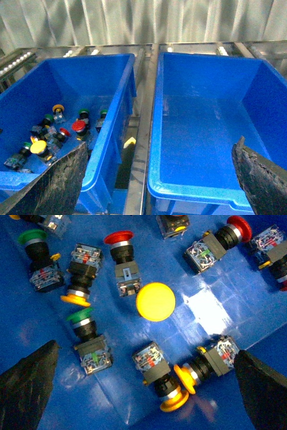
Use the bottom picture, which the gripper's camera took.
- Is the green-capped switch at (83, 328) leftward or rightward of the gripper?
- left
- How far is the green-capped switch at (83, 328) beyond where the jaws currently end, along the gripper axis? Round it. Don't use digits.
- thirteen centimetres
